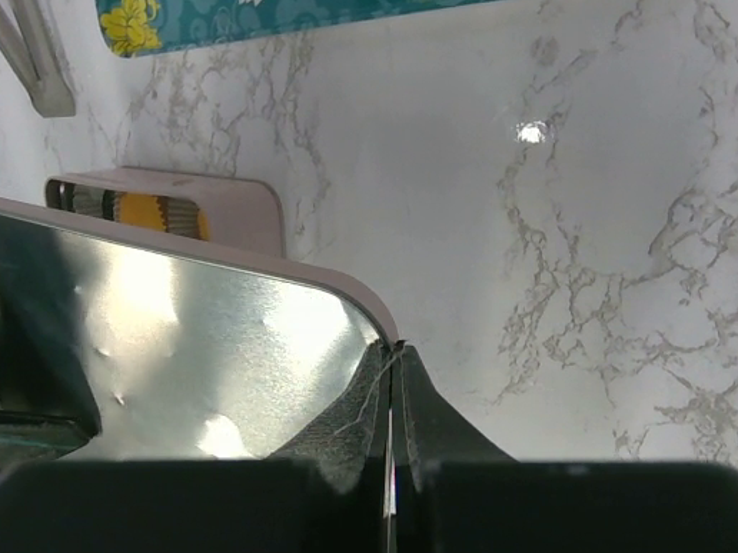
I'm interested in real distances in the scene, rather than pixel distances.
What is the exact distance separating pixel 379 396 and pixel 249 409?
0.092m

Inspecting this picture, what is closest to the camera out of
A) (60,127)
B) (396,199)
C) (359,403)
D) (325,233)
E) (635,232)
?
(359,403)

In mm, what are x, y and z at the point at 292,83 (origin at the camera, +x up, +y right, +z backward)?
(114, -45, -333)

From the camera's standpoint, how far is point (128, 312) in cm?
19.3

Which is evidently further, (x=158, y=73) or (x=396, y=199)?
(x=158, y=73)

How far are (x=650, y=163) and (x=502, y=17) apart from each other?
94mm

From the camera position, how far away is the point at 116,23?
1.298 ft

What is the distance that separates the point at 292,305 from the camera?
161mm

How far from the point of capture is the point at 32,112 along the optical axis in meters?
0.507

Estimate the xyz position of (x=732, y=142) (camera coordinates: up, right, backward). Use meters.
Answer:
(0.053, 0.145, -0.213)

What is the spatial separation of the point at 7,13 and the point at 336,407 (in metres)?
0.545

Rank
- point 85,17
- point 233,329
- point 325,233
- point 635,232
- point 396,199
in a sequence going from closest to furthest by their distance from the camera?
point 233,329, point 635,232, point 396,199, point 325,233, point 85,17

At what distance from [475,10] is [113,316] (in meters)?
0.205

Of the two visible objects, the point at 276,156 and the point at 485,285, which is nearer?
the point at 485,285

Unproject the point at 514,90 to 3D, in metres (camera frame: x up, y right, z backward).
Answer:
(0.087, 0.068, -0.258)

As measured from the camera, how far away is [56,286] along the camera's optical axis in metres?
0.202

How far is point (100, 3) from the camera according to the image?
15.32 inches

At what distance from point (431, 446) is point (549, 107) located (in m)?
0.212

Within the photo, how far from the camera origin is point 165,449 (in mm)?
210

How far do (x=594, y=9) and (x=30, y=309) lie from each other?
25.4 centimetres

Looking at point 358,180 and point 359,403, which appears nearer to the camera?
point 359,403

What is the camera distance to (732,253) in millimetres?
223

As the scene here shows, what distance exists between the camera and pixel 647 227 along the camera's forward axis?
0.788 feet
